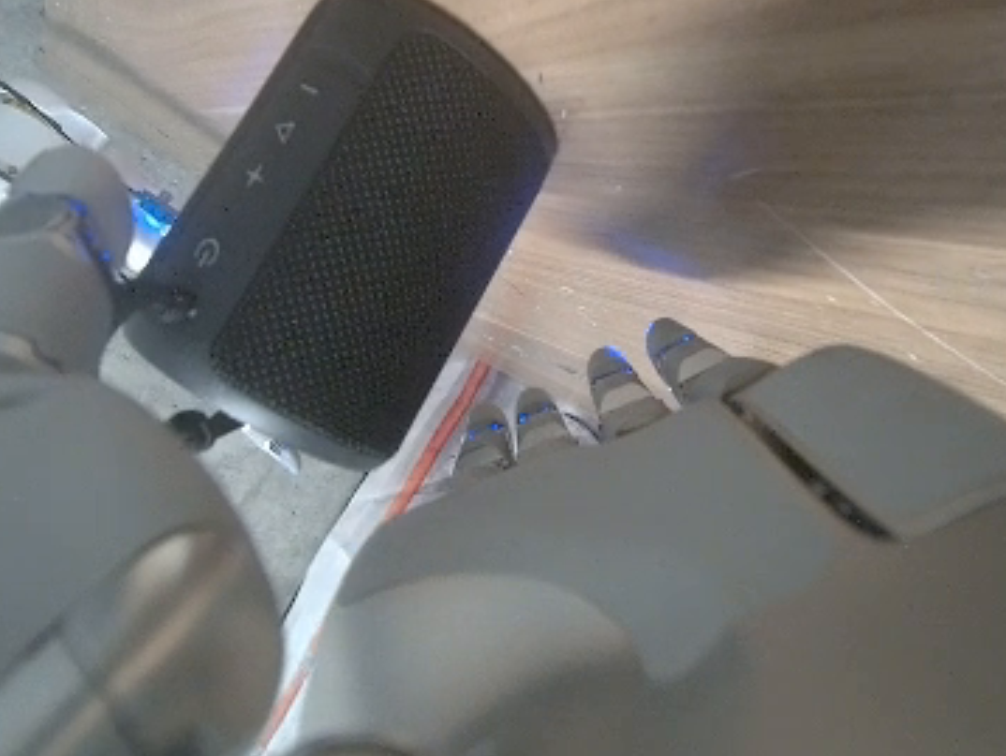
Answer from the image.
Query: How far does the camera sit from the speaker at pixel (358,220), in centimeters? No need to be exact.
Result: approximately 15 centimeters
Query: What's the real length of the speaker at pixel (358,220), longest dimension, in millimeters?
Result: approximately 101 millimeters
